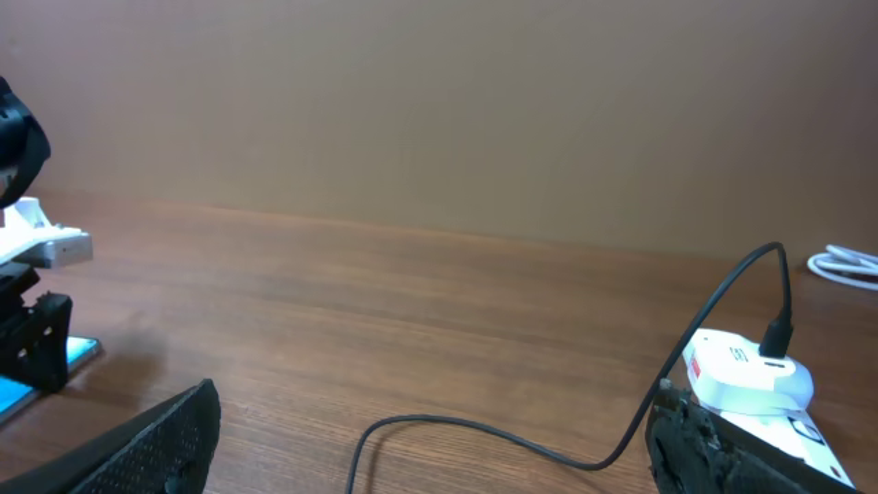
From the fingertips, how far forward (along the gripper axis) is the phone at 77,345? 24.6 cm
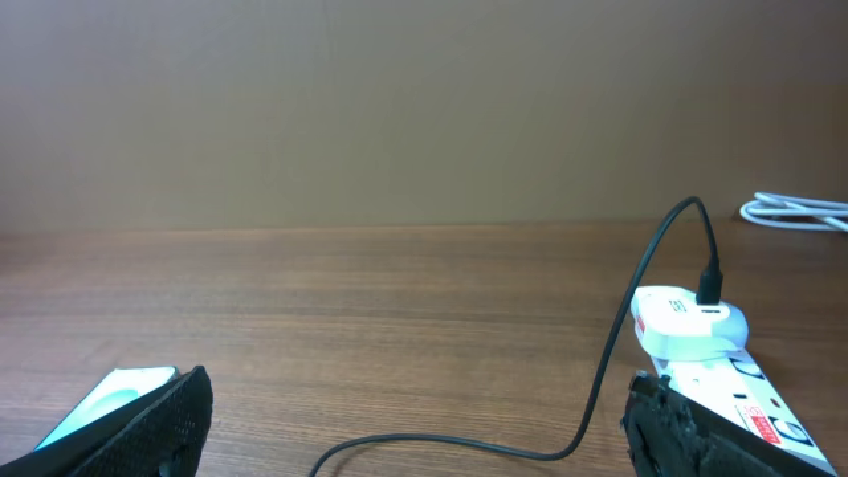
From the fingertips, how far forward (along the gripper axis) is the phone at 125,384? 20.9 cm
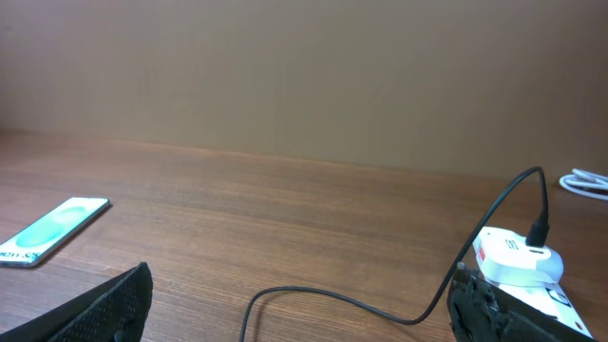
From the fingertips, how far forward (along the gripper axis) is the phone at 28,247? 22.9 cm
